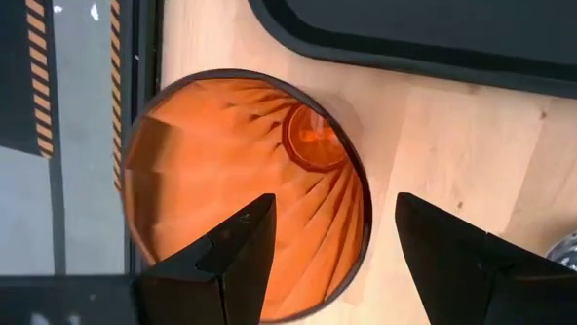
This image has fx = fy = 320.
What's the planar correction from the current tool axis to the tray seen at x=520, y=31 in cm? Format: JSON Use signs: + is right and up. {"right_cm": 12.9, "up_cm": 6.0}
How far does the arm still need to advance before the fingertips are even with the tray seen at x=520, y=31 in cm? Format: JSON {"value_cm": 13.0}
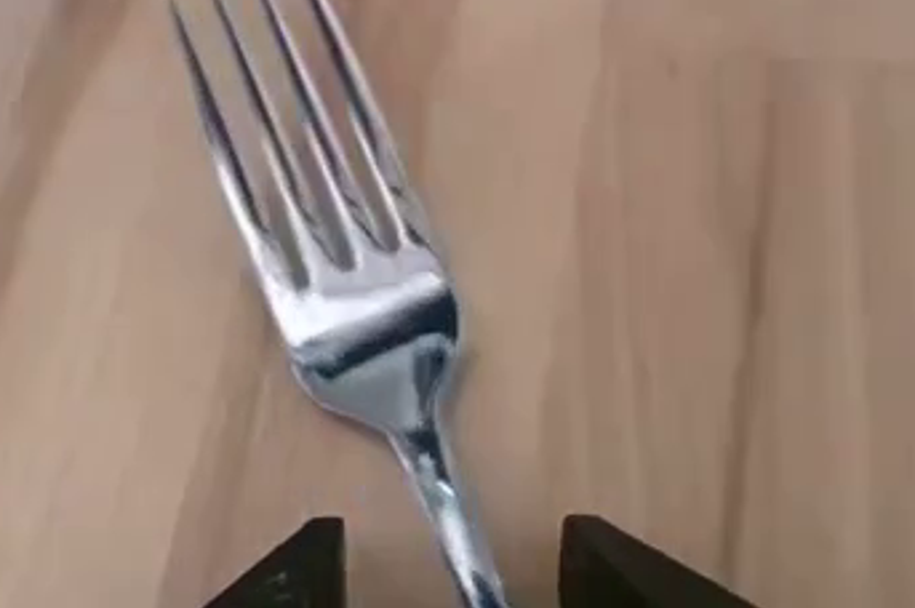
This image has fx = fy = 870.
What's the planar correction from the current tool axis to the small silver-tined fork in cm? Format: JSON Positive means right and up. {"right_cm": -1.3, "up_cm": 3.2}
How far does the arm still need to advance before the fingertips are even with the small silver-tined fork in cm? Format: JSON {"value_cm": 2.3}
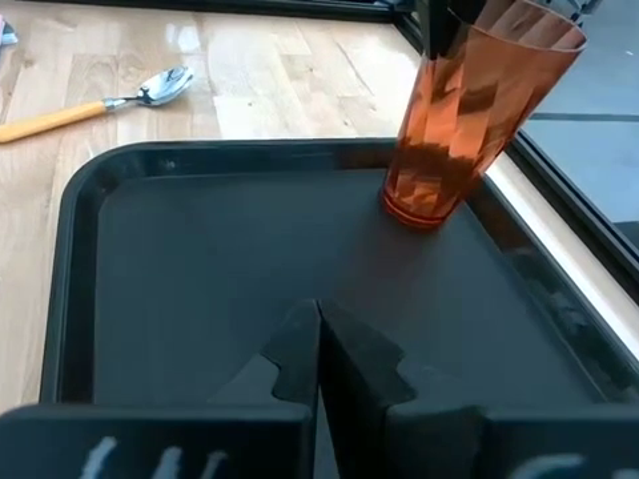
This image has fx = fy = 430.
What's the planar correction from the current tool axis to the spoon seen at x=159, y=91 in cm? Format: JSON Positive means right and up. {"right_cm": -12.1, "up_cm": 4.7}
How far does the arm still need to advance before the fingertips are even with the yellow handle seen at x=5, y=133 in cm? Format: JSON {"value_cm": 25.9}
